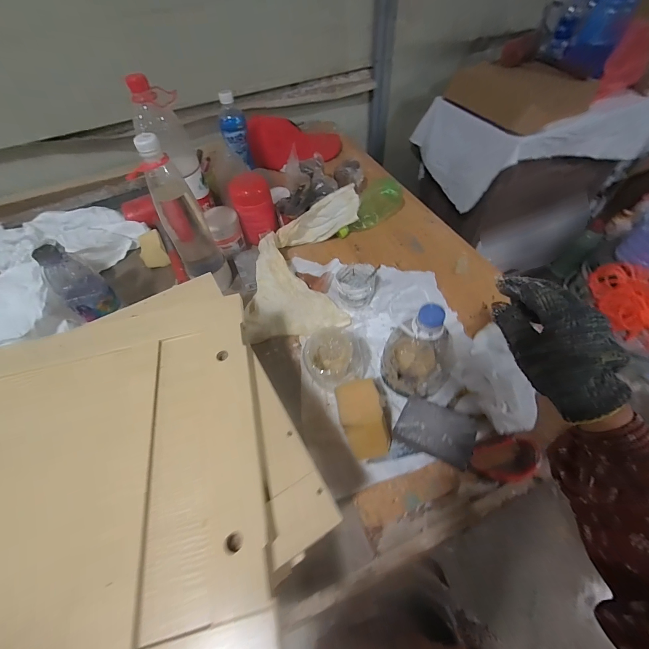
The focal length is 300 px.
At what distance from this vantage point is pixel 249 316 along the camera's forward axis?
1.904 feet

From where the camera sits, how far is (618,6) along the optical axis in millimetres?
856

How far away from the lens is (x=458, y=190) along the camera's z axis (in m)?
1.096

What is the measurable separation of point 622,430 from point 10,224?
45.10 inches

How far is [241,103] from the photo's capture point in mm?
985

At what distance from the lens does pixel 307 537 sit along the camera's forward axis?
0.276 m

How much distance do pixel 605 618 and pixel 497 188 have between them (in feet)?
3.458

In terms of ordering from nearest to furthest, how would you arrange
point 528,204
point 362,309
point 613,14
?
point 362,309, point 613,14, point 528,204

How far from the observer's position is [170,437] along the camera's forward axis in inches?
12.61

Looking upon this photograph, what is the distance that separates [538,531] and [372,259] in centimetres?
98.7

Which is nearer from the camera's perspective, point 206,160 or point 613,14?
point 206,160

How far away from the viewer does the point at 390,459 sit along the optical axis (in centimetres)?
42.6

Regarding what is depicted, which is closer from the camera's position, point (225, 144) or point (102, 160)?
point (225, 144)

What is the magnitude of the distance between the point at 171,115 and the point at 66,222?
39.7 cm

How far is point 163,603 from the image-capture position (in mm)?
246

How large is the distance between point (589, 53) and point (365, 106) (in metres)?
0.714

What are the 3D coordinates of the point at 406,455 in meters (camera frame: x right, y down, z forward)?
(0.117, 0.186, 0.427)

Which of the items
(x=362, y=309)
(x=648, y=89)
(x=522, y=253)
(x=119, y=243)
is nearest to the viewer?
(x=362, y=309)

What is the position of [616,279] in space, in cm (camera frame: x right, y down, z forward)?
(110.5, -16.9, 113.8)

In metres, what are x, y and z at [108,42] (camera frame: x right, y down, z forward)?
(-0.640, -0.834, 0.891)

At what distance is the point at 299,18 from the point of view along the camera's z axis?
3.096 ft

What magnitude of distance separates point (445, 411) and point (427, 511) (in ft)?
0.435

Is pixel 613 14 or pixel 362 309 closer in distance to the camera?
pixel 362 309
